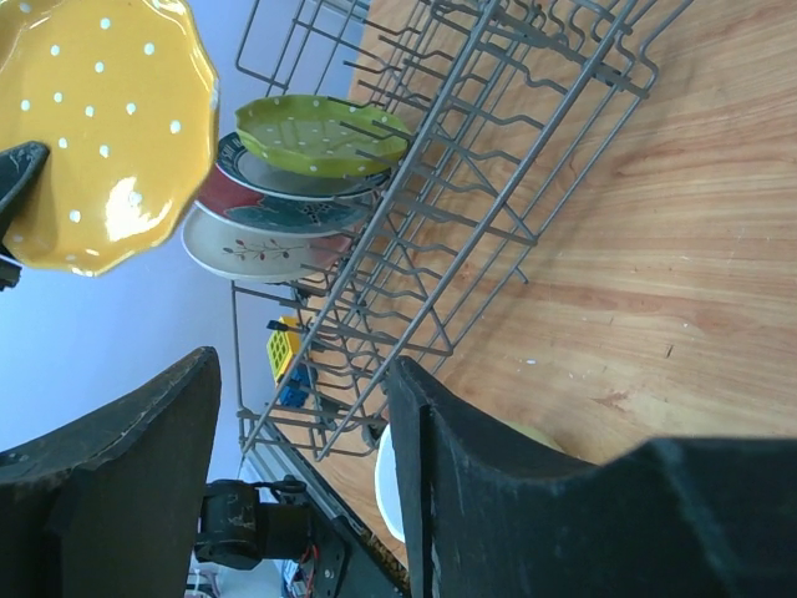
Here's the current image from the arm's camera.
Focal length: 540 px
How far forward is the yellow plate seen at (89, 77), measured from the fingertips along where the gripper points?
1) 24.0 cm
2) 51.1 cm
1
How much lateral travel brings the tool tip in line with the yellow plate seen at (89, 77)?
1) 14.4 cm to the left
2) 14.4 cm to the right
1
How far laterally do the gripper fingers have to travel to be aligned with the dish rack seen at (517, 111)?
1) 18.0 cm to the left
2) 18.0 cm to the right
2
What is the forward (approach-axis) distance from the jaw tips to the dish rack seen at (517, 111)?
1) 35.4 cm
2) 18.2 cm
1
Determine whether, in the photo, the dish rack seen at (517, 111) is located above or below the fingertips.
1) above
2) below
1
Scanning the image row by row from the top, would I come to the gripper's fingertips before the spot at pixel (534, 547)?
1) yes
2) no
1
